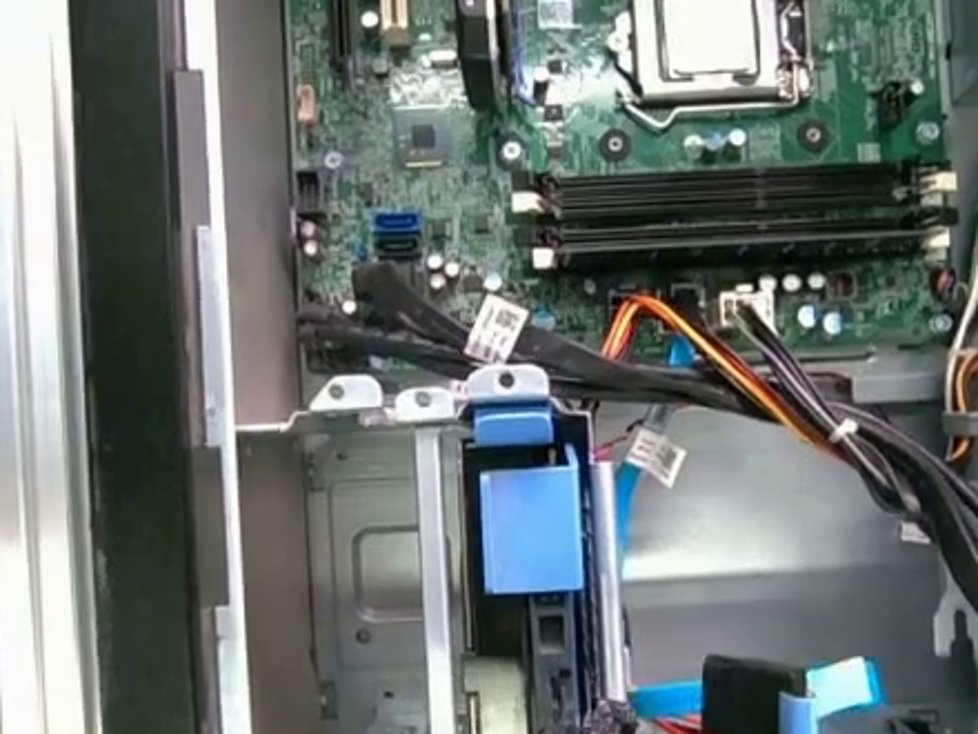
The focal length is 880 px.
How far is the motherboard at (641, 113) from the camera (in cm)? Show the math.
Real span ≈ 24.6 cm
Opposite edges: (292, 113), (943, 113)
Apparent span = 943 − 292 = 651 px
Distance = focal length × real span ÷ apparent span = 880 × 24.6 ÷ 651 = 33.3 cm
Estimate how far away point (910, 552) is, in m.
0.348
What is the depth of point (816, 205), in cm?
32.5
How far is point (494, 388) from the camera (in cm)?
18.7
